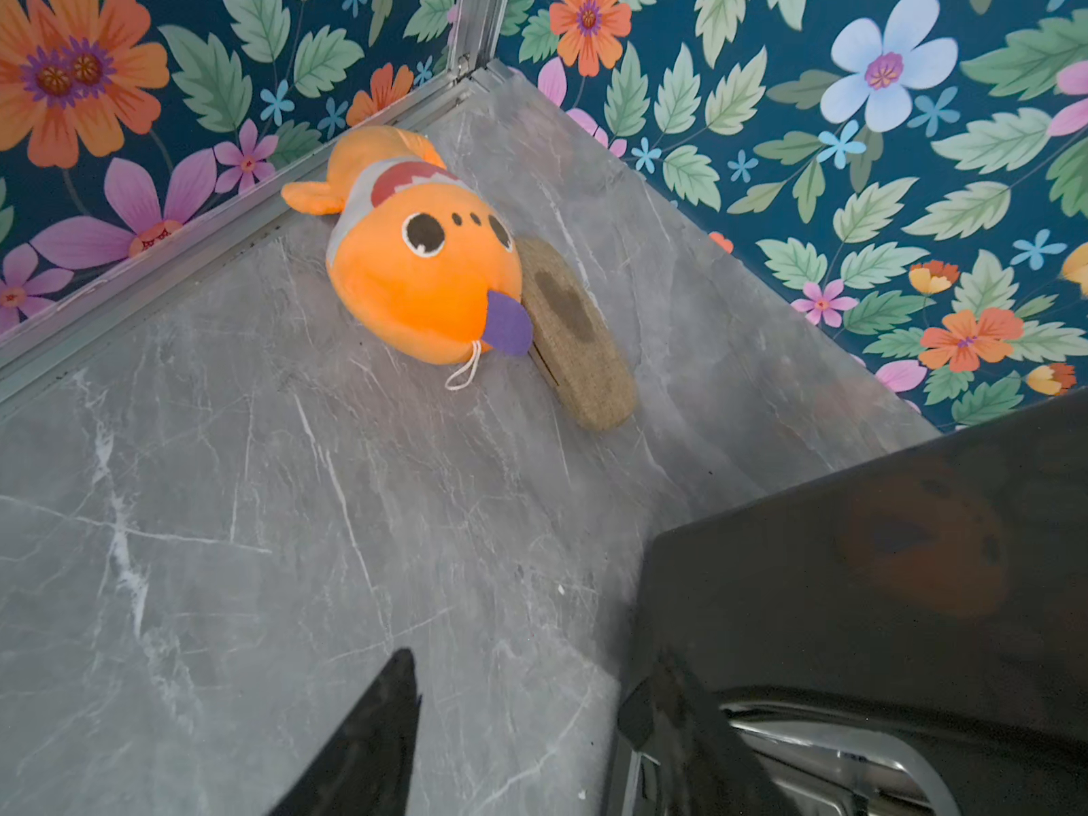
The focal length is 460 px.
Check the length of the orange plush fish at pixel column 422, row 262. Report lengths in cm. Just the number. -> 17.2
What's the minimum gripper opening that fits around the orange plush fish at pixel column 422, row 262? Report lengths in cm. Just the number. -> 10.0
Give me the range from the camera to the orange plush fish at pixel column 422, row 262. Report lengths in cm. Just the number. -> 25.1
